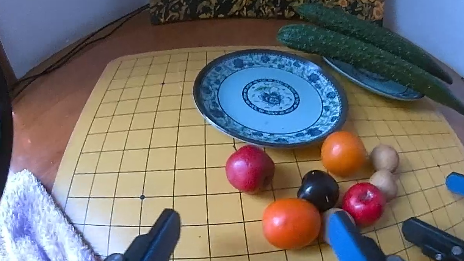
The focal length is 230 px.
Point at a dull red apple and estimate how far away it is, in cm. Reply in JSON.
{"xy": [249, 168], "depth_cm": 14.3}
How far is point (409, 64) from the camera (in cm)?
21.9
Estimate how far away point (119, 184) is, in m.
0.156
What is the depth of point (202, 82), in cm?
21.6
